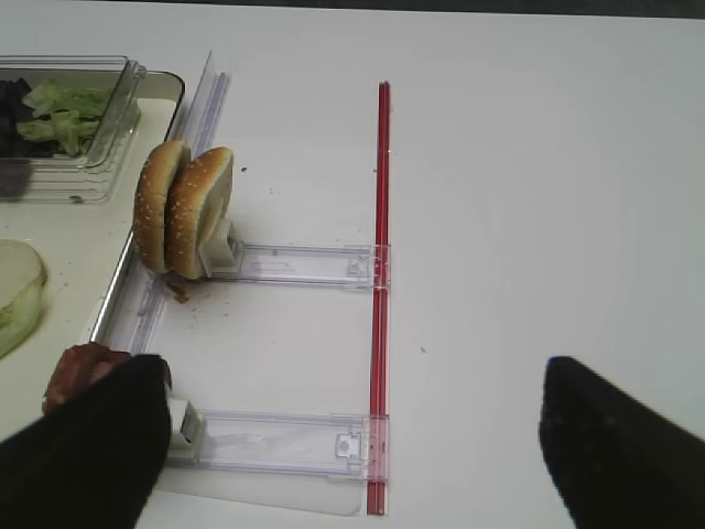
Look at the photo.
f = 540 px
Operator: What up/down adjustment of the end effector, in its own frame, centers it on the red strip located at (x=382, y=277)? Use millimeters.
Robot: down by 95 mm
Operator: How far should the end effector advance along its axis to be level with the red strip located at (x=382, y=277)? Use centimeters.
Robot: around 26.8 cm
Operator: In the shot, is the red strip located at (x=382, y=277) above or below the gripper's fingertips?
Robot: above
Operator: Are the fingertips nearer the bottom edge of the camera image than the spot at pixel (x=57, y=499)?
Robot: no
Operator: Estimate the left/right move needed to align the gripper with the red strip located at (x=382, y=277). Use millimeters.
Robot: right by 22 mm
